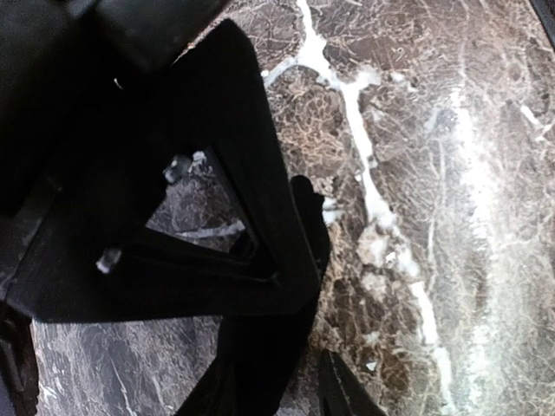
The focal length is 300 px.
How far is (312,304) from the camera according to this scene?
10.7 cm

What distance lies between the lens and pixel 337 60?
0.112m

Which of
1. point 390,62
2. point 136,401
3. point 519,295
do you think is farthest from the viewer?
point 136,401

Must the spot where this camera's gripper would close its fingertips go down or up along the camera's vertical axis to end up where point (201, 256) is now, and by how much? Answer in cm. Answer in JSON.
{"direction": "up", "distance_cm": 4.1}

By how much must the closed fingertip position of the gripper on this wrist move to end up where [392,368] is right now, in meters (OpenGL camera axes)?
(0.043, -0.005, -0.001)

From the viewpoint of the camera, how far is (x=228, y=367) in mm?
88

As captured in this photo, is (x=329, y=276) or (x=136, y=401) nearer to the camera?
(x=329, y=276)

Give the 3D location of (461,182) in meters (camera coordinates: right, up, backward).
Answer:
(0.068, 0.010, -0.091)

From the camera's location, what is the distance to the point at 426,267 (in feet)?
0.307

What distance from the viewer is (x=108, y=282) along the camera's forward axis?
5.0 centimetres

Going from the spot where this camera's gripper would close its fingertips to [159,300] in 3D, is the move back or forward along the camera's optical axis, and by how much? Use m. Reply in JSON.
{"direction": "back", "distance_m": 0.032}

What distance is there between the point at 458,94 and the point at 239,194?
93mm

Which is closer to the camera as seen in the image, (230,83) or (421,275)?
(230,83)

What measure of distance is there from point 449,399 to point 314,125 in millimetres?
121

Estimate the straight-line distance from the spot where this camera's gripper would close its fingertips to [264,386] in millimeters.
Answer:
19

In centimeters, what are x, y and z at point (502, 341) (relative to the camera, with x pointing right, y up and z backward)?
(8.6, -4.9, -7.9)

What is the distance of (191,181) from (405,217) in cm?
9.2

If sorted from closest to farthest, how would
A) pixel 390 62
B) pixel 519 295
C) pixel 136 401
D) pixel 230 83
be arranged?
pixel 230 83, pixel 519 295, pixel 390 62, pixel 136 401

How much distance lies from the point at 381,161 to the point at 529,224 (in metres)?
0.063

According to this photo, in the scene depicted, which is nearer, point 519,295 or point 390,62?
point 519,295

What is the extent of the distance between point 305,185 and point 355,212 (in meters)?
0.021

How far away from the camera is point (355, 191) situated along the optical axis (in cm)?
10.5

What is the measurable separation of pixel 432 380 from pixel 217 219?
0.359 feet

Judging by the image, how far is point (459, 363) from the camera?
0.277 feet

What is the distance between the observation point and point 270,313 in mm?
86

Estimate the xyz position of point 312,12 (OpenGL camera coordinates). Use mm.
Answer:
(20, 92, -118)

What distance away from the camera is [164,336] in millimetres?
132
